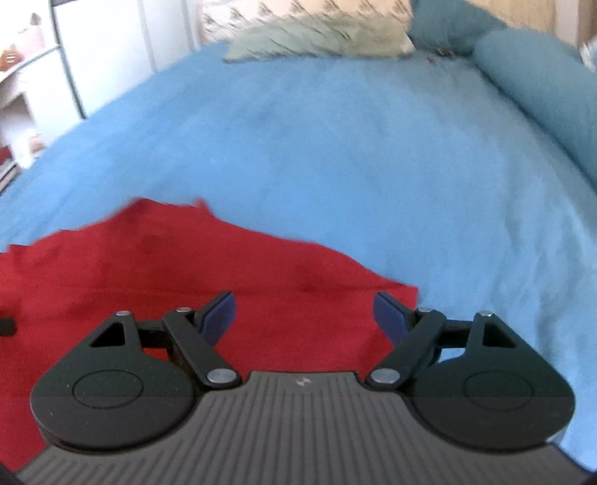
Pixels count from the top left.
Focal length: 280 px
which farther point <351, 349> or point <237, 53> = Point <237, 53>.
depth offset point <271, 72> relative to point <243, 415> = 62.9 cm.
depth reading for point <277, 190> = 28.1 cm.
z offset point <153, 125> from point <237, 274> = 26.2 cm.
